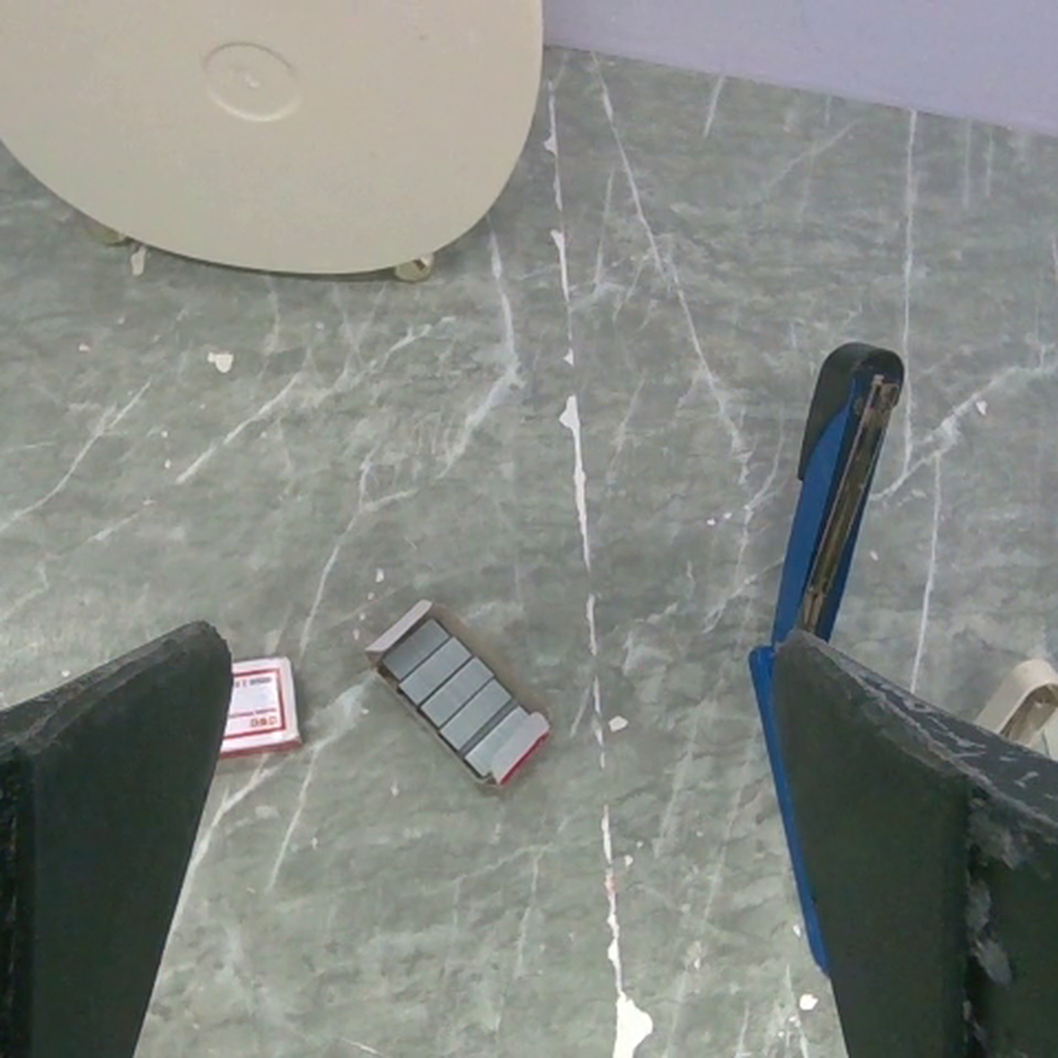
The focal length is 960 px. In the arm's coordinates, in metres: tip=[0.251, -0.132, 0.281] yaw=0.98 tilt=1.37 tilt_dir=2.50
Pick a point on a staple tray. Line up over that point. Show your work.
Staple tray: pixel (463, 697)
Going straight down, the gripper lands at: (347, 877)
Offset right in the image ≈ 0.042 m
Offset up in the image ≈ 0.077 m
Image right, in the arm's axes = (cos(yaw), sin(yaw)) = (cos(0.98), sin(0.98)) = (0.557, 0.830)
Image up, in the arm's axes = (-sin(yaw), cos(yaw)) = (-0.830, 0.557)
Move = offset right × image right + offset up × image up = 0.042 × (0.557, 0.830) + 0.077 × (-0.830, 0.557) = (-0.041, 0.078) m
Goal = tip + move = (0.251, -0.132) + (-0.041, 0.078) = (0.210, -0.054) m
Distance to move = √((-0.041)² + 0.078²) = 0.088 m
Lined up before moving (within 0.02 m)? 0.088 ≥ 0.02, so no
